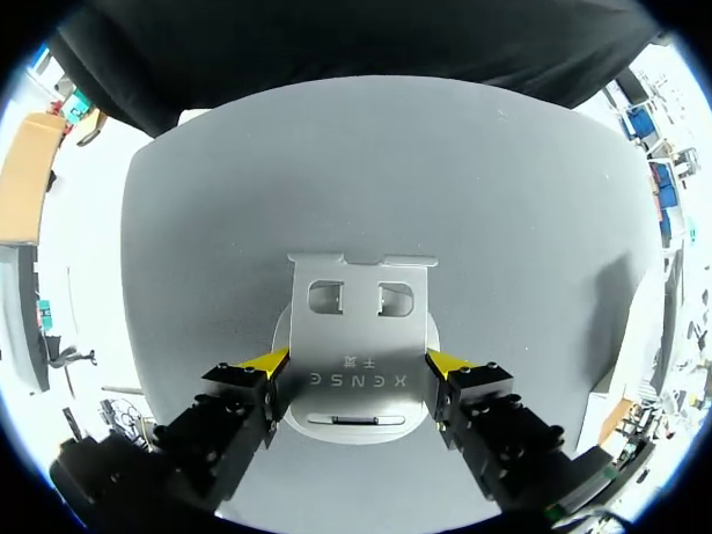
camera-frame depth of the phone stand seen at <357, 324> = 9.9 centimeters.
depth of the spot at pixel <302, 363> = 9.6 centimeters.
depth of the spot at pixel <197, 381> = 15.8 centimeters.
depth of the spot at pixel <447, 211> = 18.6 centimeters.
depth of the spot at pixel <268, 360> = 9.1 centimeters.
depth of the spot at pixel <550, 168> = 20.4 centimeters.
